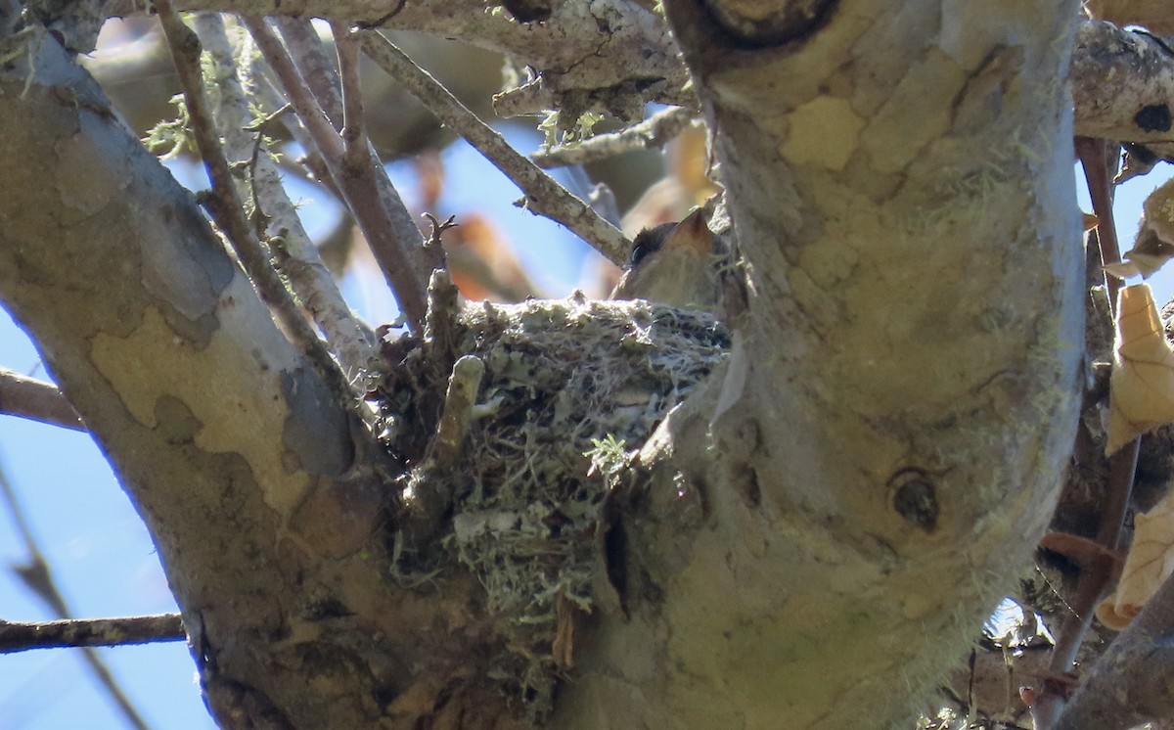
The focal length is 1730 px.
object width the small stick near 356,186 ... 0.8 cm
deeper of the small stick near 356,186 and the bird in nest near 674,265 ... The bird in nest
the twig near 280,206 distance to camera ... 35.8 cm
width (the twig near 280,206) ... 0.8 cm
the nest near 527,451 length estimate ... 6.0 cm
